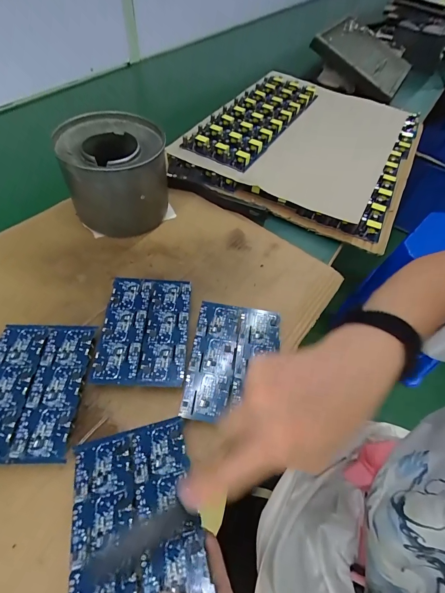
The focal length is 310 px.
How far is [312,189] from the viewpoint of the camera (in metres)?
1.048

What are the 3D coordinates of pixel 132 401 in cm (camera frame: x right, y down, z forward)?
(-9.1, 10.7, 31.1)

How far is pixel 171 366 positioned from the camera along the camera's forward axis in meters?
0.322

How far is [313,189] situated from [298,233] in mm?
646

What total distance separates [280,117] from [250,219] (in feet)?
0.972

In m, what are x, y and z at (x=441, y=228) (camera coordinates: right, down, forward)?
(0.785, -0.245, 1.098)

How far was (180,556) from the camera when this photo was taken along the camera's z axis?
0.719 ft

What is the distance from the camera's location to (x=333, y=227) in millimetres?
492

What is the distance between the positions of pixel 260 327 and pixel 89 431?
0.674 ft

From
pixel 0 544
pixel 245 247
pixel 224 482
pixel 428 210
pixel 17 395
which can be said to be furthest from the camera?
pixel 428 210

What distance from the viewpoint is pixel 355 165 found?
3.162 ft

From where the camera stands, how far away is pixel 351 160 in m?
0.940

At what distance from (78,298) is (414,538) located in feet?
1.334

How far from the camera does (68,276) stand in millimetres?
396

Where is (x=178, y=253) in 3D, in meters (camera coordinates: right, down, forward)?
(-0.063, -0.063, 0.440)

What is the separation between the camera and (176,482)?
0.254 m

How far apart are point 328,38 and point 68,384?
39.58 inches

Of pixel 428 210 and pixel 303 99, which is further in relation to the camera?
pixel 428 210

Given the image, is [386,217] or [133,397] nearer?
[133,397]

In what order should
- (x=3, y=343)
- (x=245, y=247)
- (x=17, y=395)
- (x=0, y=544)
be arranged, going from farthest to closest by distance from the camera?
(x=245, y=247), (x=3, y=343), (x=17, y=395), (x=0, y=544)

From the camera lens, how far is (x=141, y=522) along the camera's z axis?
0.234m

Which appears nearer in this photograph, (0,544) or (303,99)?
(0,544)

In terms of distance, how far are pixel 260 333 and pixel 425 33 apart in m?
1.331
